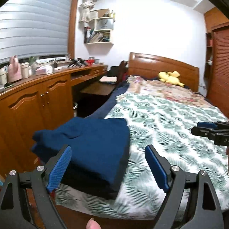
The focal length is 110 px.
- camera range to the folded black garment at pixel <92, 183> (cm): 21
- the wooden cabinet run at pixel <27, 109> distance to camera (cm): 57
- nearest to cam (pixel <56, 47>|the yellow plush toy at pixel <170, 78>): pixel <56, 47>
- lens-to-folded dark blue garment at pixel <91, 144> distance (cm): 29
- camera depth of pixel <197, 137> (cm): 50
